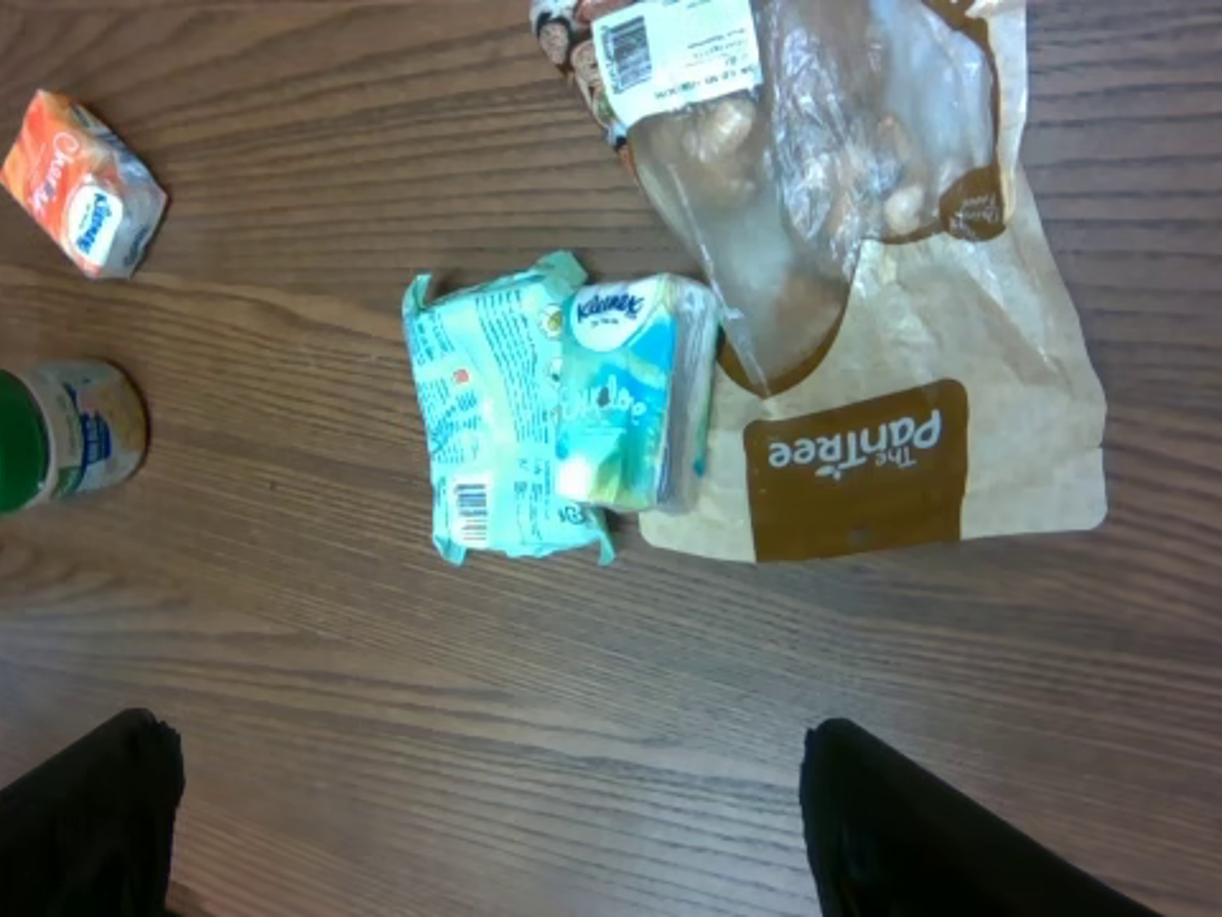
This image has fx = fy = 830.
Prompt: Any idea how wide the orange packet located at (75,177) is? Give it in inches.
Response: 2.1 inches

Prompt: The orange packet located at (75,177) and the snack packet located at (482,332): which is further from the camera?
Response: the orange packet

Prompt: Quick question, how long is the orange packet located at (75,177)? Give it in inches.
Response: 3.0 inches

